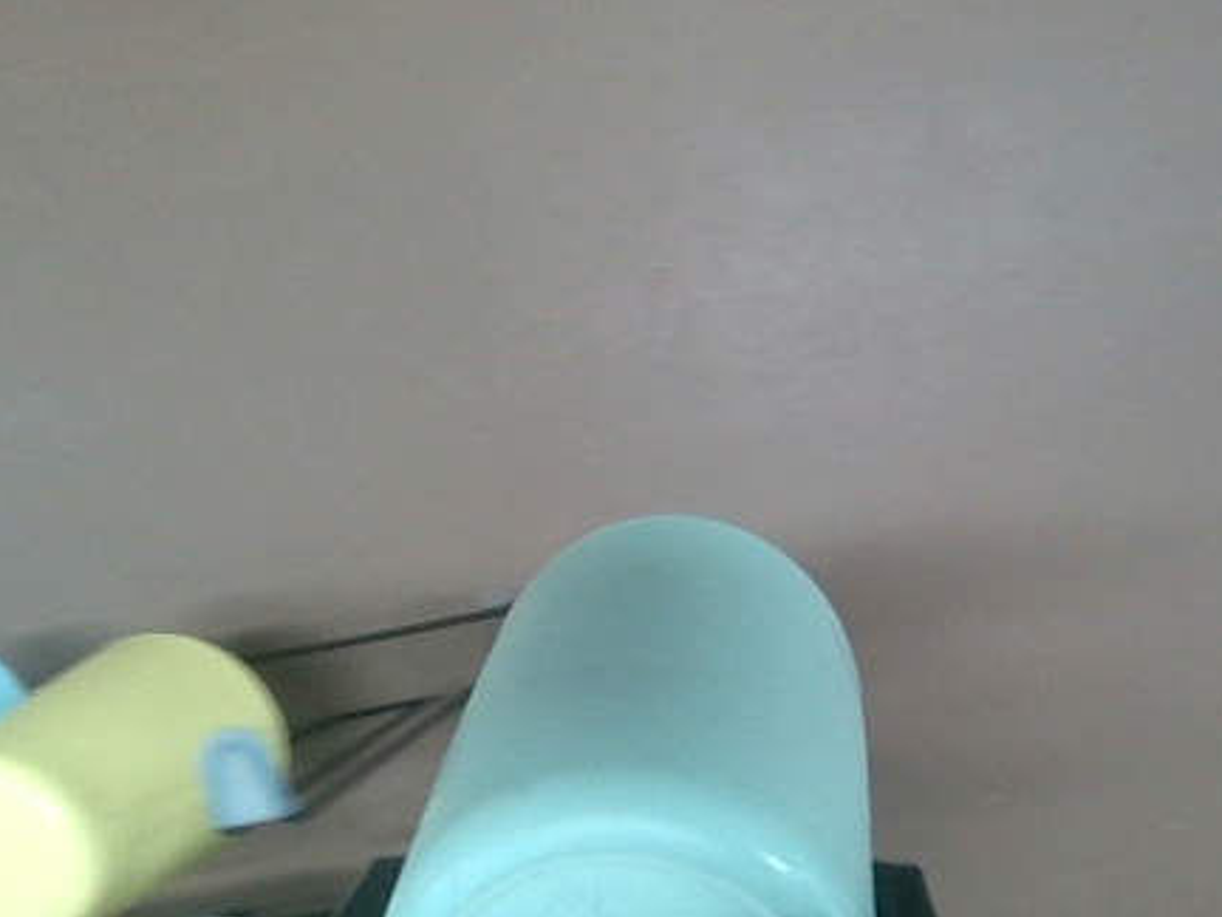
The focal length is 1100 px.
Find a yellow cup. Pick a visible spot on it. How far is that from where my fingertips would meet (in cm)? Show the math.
Where the fingertips would meet: pixel (653, 915), depth ~ 16.4 cm
Yellow cup: pixel (43, 830), depth ~ 28.0 cm
Ahead = object depth - fingertip depth = 28.0 - 16.4 = 11.6 cm
Right of the fingertips ~ -16.5 cm
Down from the fingertips ~ 2.1 cm
Straight-line distance = sqrt(ahead**2 + right**2 + down**2) = sqrt(11.6**2 + (-16.5)**2 + 2.1**2) = 20.3 cm
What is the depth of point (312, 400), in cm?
42.1
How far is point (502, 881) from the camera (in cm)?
11.7
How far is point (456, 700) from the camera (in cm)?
42.5
